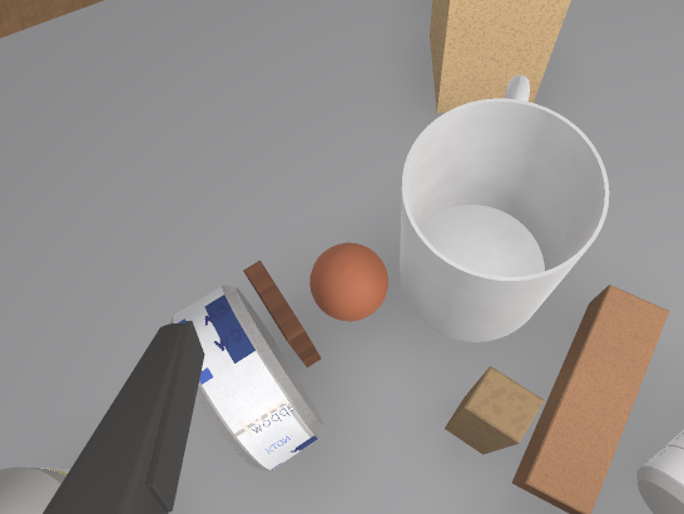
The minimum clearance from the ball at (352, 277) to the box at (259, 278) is 0.013 m.
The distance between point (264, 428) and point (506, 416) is 0.096 m.
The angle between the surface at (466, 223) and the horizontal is 0 degrees.
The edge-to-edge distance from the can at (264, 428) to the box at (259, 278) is 0.007 m.
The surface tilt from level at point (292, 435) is 65 degrees.
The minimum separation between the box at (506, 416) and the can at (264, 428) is 0.059 m.
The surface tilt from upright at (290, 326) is 90 degrees.
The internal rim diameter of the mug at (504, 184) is 0.080 m.
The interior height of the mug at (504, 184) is 0.095 m.
